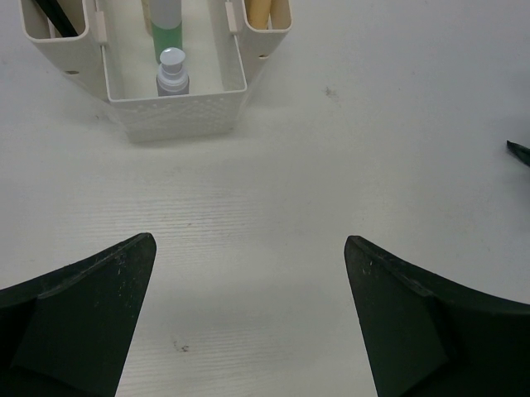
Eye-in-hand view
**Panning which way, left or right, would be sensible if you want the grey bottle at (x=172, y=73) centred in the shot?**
Left

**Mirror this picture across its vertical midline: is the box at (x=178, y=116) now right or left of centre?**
Right

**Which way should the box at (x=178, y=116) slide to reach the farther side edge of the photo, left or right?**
Right

